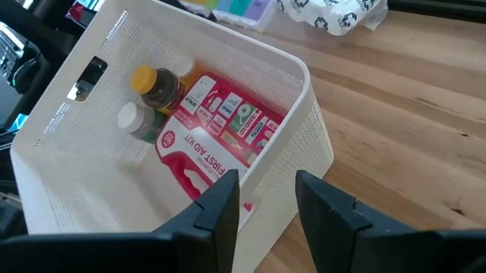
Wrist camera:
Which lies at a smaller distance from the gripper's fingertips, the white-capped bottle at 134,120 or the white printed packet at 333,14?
The white printed packet.

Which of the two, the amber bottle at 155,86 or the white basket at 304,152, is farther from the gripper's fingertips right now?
The amber bottle.

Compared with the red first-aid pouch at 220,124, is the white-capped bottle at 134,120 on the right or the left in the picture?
Left.

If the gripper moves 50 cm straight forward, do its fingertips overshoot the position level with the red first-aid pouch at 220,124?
Yes.

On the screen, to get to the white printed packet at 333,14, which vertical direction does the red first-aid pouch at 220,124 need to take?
Up.

